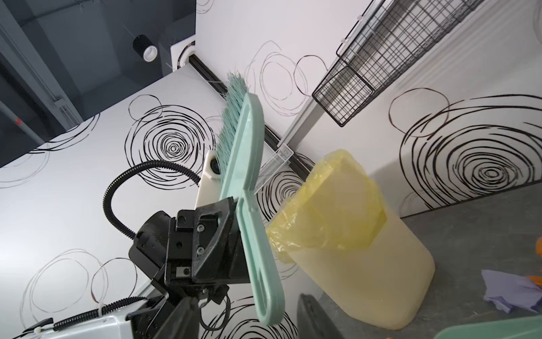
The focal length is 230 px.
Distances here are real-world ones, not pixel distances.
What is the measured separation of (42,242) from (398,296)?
0.884 m

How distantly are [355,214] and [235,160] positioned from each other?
12.03 inches

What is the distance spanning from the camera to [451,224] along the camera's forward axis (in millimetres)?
535

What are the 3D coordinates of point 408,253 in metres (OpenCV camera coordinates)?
(0.253, 0.149, 0.449)

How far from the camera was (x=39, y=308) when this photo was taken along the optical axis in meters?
0.512

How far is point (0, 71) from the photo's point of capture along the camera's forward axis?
6.408ft

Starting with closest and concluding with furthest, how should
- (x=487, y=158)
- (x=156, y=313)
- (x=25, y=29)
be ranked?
(x=156, y=313) → (x=487, y=158) → (x=25, y=29)

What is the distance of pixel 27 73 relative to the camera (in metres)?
1.821

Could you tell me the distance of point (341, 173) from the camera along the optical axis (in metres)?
0.443

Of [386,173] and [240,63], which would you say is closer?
[386,173]

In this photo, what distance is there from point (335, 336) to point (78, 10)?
337.2 centimetres

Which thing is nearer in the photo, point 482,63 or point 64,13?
point 482,63

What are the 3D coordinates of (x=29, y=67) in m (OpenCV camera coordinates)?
(-2.141, -0.847, 1.809)

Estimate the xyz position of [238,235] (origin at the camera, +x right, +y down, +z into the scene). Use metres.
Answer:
(-0.028, 0.051, 0.182)

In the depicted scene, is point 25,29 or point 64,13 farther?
point 64,13

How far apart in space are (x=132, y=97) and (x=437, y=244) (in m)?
1.012

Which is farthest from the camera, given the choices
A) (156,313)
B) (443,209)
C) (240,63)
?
(240,63)

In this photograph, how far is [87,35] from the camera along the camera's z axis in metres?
2.411

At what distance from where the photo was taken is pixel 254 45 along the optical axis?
2.426 feet

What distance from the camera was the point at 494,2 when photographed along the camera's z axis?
412mm

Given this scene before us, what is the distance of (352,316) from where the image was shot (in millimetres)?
520

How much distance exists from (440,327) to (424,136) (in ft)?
1.280

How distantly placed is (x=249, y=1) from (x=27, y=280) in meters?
0.939
